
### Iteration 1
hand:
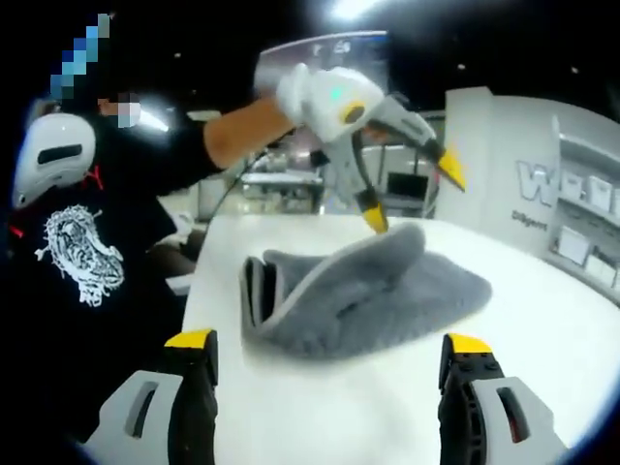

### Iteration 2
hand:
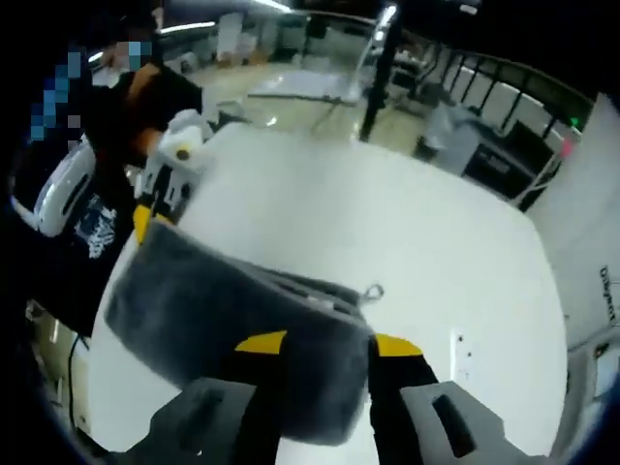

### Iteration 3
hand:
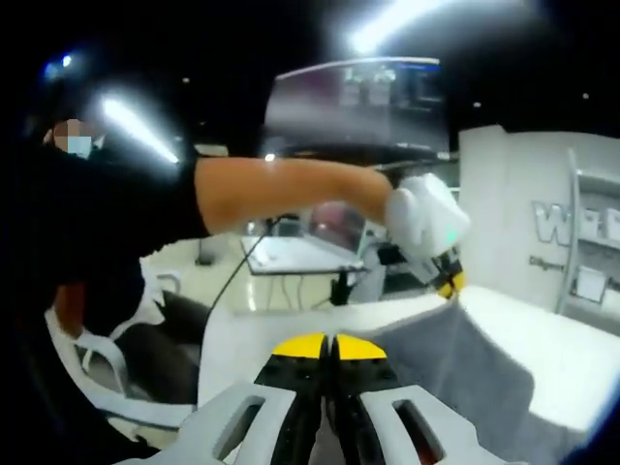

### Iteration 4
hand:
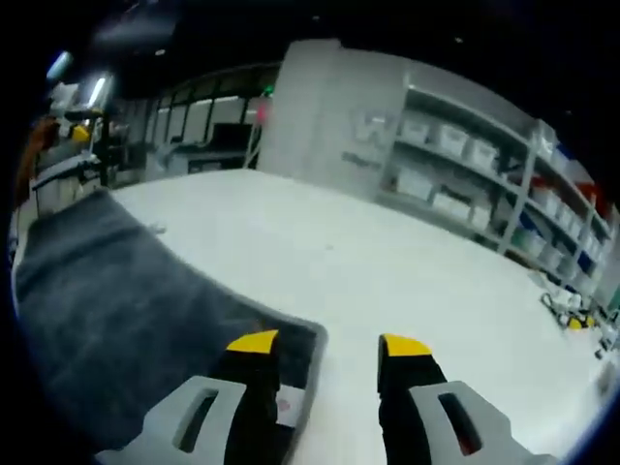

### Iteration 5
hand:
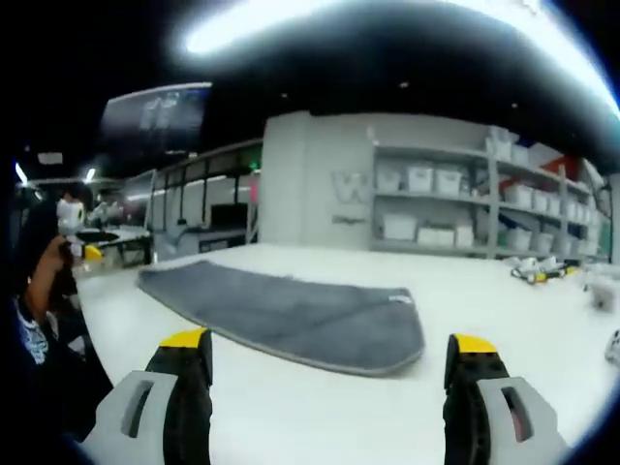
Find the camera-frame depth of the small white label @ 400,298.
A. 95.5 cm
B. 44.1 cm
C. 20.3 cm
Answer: B
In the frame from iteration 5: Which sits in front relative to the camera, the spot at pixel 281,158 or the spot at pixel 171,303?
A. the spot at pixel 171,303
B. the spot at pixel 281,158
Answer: A
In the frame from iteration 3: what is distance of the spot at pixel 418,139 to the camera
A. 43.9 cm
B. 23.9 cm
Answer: A
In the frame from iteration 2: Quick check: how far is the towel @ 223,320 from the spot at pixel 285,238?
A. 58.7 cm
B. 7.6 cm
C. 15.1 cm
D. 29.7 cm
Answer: C
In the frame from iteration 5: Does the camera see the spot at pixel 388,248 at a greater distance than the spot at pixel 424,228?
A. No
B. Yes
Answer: B
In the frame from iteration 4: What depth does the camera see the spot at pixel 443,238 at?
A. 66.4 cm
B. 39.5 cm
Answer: A
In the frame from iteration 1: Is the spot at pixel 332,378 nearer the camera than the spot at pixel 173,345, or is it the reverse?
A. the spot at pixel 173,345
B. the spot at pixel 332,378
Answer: A
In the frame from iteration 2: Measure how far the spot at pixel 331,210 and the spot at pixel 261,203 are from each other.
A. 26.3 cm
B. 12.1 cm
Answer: B
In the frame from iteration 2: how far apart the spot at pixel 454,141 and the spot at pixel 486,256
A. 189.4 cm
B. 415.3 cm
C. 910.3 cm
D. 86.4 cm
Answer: A
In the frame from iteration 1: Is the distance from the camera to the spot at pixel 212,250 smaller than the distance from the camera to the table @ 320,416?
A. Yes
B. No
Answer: B
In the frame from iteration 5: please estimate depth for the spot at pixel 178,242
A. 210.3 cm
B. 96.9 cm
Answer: A
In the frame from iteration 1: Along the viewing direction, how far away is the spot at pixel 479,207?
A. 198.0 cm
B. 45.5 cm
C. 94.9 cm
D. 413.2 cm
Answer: A
